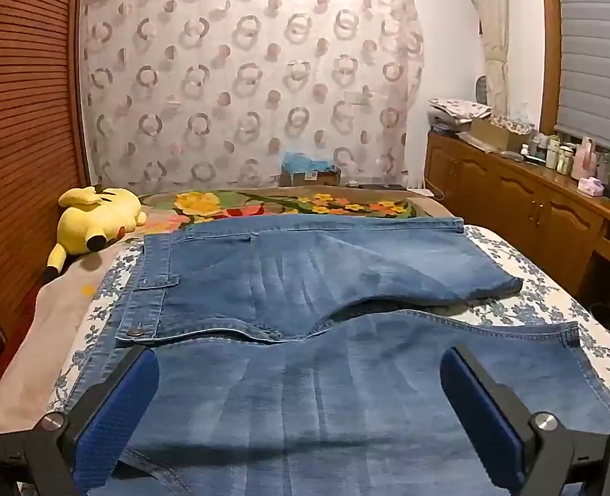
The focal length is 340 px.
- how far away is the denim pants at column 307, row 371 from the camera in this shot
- Depth: 253 mm.
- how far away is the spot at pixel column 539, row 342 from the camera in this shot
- Depth: 304 mm.
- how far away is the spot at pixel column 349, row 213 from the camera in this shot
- Depth: 1328 mm.
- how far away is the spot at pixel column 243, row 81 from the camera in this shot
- Depth: 1869 mm.
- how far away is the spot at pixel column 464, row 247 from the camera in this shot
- Depth: 511 mm.
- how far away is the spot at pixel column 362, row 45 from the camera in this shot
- Depth: 1873 mm.
